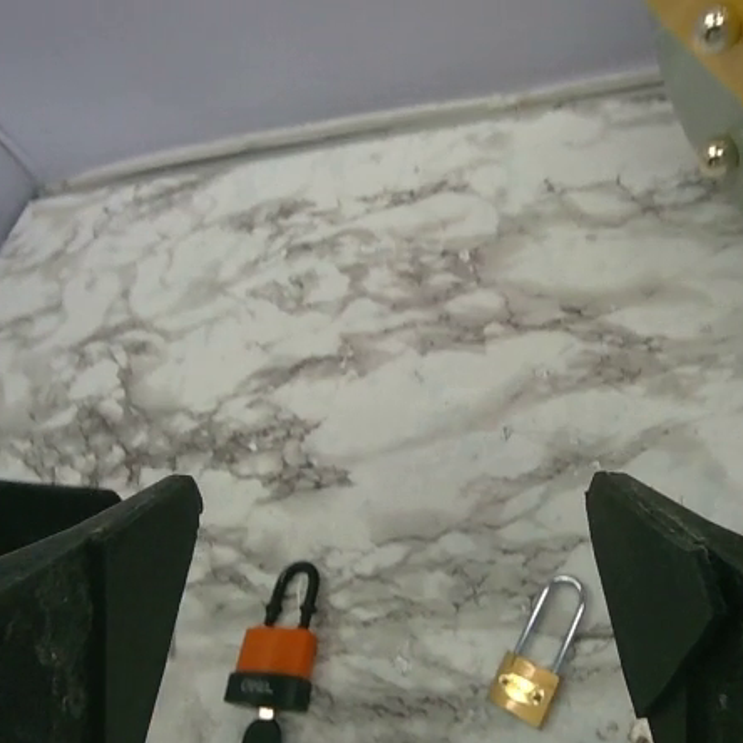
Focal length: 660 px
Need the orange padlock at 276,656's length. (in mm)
79 mm.
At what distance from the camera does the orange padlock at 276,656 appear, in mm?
359 mm.
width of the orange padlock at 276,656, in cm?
4.2 cm.
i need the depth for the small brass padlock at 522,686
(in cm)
31.6 cm.
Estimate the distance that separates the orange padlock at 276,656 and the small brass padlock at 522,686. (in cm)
13.5 cm.
